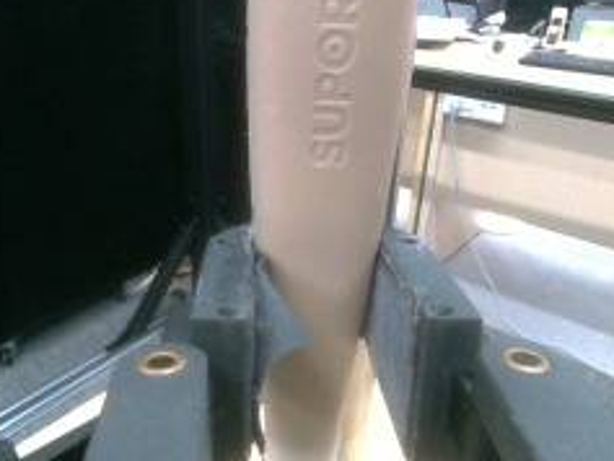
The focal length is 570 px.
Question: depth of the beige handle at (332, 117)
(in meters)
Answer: 0.085 m

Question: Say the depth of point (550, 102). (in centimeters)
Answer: 119.4 cm

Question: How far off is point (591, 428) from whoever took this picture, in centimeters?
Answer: 6.1 cm

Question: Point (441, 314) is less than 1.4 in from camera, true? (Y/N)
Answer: N

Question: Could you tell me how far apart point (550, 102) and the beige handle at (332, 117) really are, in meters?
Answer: 1.237 m

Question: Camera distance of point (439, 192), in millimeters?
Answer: 1737 mm

